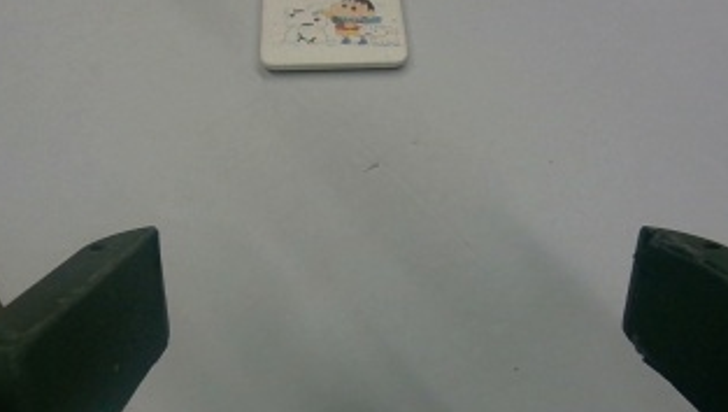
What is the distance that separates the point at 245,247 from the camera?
0.537 ft

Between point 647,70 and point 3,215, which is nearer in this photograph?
point 3,215

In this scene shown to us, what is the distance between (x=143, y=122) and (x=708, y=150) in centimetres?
21.0

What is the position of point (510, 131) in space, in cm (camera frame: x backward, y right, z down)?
(-19.0, 5.4, -2.8)

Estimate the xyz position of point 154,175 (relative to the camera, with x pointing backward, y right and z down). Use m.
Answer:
(-0.175, -0.073, -0.011)

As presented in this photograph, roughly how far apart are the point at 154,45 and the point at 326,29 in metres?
0.070

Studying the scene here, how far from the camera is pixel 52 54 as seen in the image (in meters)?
0.199

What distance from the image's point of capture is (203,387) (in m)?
0.143

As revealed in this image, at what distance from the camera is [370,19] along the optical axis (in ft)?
0.679

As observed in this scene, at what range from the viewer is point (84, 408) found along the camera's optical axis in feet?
0.223

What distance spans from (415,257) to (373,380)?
4.1 cm

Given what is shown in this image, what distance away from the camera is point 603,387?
0.486ft

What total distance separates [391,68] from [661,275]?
138 millimetres

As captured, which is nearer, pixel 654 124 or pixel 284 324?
pixel 284 324

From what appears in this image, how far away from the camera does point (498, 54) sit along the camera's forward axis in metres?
0.208

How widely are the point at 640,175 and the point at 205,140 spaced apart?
15.7cm

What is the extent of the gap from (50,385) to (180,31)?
7.00 inches

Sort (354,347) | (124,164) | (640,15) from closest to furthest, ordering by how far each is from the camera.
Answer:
(354,347) < (124,164) < (640,15)

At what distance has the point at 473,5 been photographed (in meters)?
0.221

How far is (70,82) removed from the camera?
193 millimetres

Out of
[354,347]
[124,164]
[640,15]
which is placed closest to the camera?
[354,347]

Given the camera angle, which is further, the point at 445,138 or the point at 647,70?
the point at 647,70

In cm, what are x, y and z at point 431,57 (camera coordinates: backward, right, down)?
(-20.6, 2.7, -6.0)
